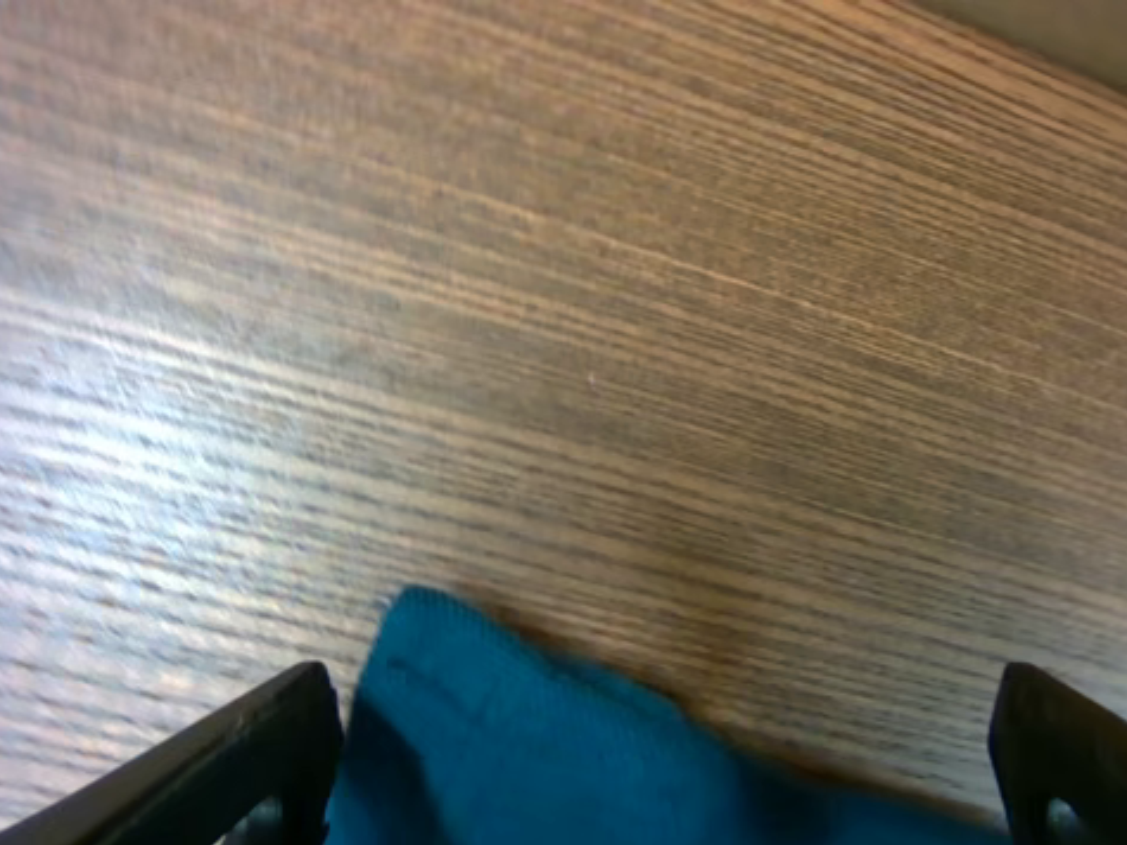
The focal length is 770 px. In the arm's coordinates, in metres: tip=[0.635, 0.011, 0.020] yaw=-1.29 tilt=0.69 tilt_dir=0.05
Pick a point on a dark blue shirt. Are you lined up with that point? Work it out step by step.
Dark blue shirt: at (554, 760)
Where the gripper would land if lowered vertically: (632, 678)
Offset right in the picture ~ -0.012 m
Offset up in the picture ~ -0.012 m
Picture right, in the arm's axes = (cos(yaw), sin(yaw)) = (cos(-1.29), sin(-1.29)) = (0.277, -0.961)
Picture up, in the arm's axes = (-sin(yaw), cos(yaw)) = (0.961, 0.277)
Move = offset right * picture right + offset up * picture up = -0.012 * (0.277, -0.961) + (-0.012) * (0.961, 0.277) = (-0.015, 0.008) m
New position = tip + move = (0.635, 0.011) + (-0.015, 0.008) = (0.620, 0.019) m
Distance to move = sqrt((-0.015)**2 + 0.008**2) = 0.017 m
Lined up (within 0.02 m)? 0.017 < 0.02, so yes
